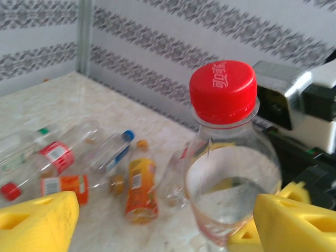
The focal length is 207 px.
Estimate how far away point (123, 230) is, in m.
0.390
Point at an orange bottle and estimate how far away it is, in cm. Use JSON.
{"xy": [140, 184], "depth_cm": 41.2}
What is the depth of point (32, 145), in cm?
42.6
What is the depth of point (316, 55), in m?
0.541
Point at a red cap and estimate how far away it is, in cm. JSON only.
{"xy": [223, 89], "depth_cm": 8.8}
